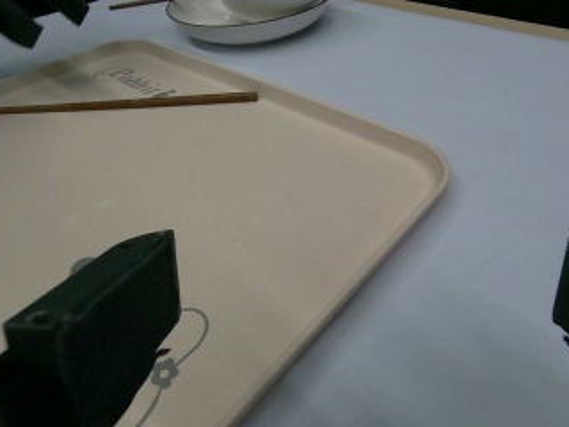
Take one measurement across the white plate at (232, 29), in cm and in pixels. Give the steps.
True span ≈ 13.6 cm
Opposite edges: (175, 22), (313, 22)
Apparent span = 313 - 175 = 138 px
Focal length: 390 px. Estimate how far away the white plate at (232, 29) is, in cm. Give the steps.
Distance from the camera = focal length · true span / apparent span = 390 · 13.6 / 138 = 38.4 cm
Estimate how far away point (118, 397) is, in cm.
6.7
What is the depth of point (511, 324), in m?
0.163
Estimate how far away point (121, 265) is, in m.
0.070
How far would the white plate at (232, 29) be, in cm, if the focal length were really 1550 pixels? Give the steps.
Distance from the camera = focal length · true span / apparent span = 1550 · 13.6 / 138 = 152.8 cm
